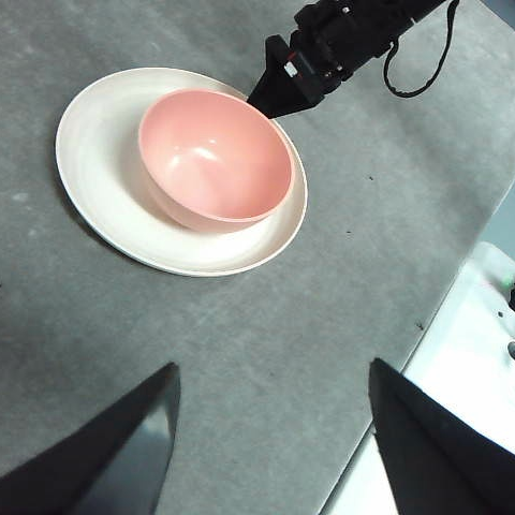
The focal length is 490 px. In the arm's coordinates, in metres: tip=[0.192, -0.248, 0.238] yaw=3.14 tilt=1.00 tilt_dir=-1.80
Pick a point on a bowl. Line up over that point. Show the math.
Bowl: pixel (214, 159)
Where the gripper would land: (160, 503)
Offset right in the image ≈ 0.008 m
Offset up in the image ≈ 0.265 m
Image right, in the arm's axes = (cos(yaw), sin(yaw)) = (cos(3.14), sin(3.14)) = (-1.000, 0.002)
Image up, in the arm's axes = (-sin(yaw), cos(yaw)) = (-0.002, -1.000)
Move = offset right × image right + offset up × image up = 0.008 × (-1.000, 0.002) + 0.265 × (-0.002, -1.000) = (-0.009, -0.265) m
New position = tip + move = (0.192, -0.248) + (-0.009, -0.265) = (0.183, -0.513) m
Distance to move = √((-0.009)² + (-0.265)²) = 0.265 m
Lined up before moving (within 0.02 m)? 0.265 ≥ 0.02, so no
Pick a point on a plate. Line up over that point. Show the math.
Plate: pixel (98, 161)
Where the gripper would land: (160, 503)
Offset right in the image ≈ -0.081 m
Offset up in the image ≈ 0.231 m
Image right, in the arm's axes = (cos(yaw), sin(yaw)) = (cos(3.14), sin(3.14)) = (-1.000, 0.002)
Image up, in the arm's axes = (-sin(yaw), cos(yaw)) = (-0.002, -1.000)
Move = offset right × image right + offset up × image up = -0.081 × (-1.000, 0.002) + 0.231 × (-0.002, -1.000) = (0.081, -0.231) m
New position = tip + move = (0.192, -0.248) + (0.081, -0.231) = (0.273, -0.479) m
Distance to move = √(0.081² + (-0.231)²) = 0.245 m
Lined up before moving (within 0.02 m)? 0.245 ≥ 0.02, so no
